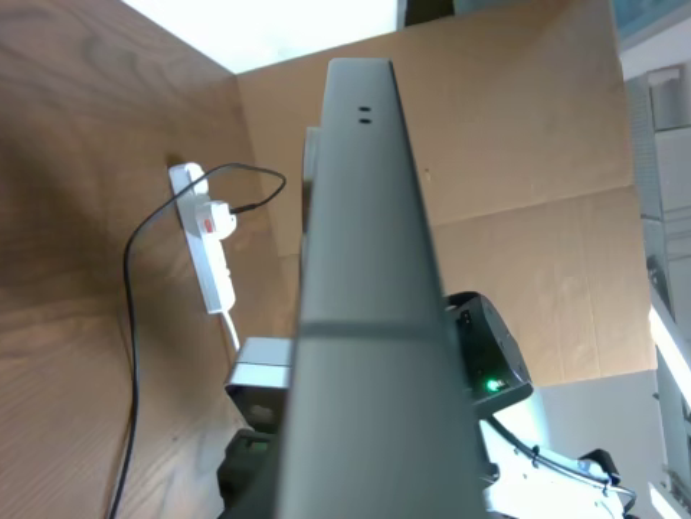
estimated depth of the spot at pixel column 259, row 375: 0.179 m
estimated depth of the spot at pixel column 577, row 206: 0.986 m
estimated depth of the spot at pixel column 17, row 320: 0.336 m
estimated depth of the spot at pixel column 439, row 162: 1.003 m
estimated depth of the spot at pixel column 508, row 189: 0.996 m
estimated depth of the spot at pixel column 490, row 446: 0.328 m
